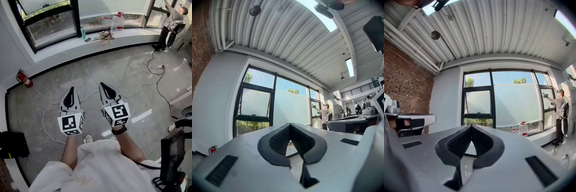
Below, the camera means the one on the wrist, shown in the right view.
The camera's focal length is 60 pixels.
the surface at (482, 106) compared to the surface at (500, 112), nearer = the surface at (500, 112)
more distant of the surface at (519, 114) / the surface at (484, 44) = the surface at (519, 114)
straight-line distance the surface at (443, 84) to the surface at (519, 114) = 2.64 m
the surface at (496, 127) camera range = 1.49 m
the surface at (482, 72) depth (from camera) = 1.96 m
